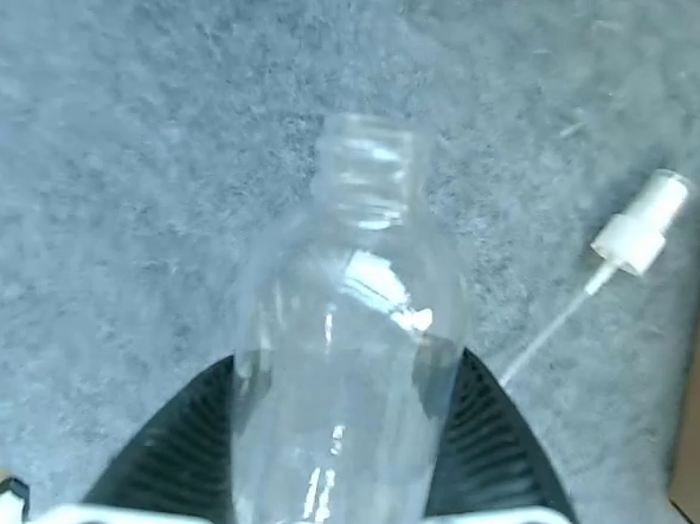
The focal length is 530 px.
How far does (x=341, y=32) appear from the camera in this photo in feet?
0.704

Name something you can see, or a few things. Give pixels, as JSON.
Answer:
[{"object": "clear bottle", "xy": [360, 292]}]

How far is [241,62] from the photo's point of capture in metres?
0.217

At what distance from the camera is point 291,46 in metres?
0.216

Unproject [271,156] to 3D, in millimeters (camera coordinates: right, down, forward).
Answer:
(-33, -44, 224)

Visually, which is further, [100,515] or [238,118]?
[238,118]

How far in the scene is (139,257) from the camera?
233mm

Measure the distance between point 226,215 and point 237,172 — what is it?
19 millimetres

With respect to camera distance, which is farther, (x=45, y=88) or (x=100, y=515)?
(x=45, y=88)

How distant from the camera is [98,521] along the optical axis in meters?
0.072

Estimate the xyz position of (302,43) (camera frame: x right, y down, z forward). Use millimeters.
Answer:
(-19, -88, 216)

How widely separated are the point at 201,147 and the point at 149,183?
27mm

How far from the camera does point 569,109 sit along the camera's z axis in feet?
0.718

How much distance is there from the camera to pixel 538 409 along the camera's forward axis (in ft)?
0.799

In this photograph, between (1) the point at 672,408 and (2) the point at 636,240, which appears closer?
(2) the point at 636,240

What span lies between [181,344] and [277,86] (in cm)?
12.0

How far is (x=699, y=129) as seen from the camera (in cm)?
21.9

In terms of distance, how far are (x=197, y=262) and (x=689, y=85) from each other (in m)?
0.218
